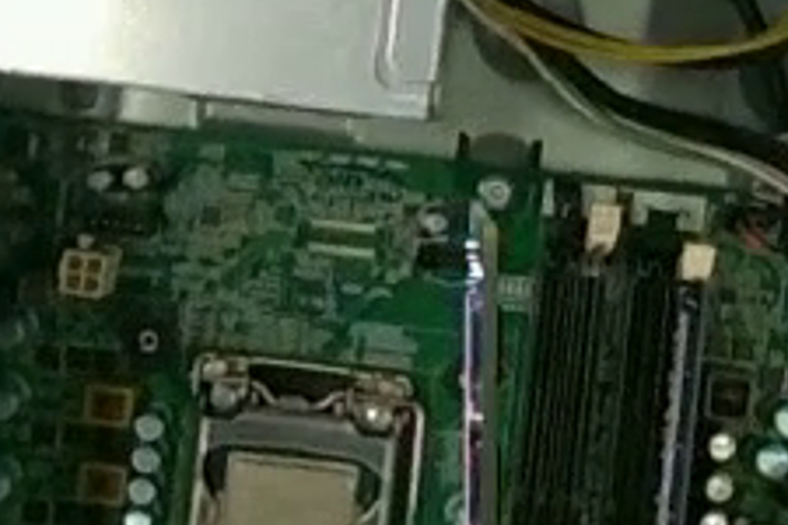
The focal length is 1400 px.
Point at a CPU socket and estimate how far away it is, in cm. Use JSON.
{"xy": [306, 456], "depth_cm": 31.6}
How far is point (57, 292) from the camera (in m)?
0.32
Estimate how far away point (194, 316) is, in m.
0.32
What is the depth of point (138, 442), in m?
0.32
